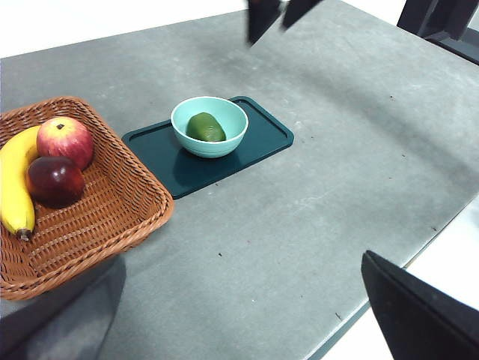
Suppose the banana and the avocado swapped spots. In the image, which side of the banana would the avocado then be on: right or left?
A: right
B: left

B

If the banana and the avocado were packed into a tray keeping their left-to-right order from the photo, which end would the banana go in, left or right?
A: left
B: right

A

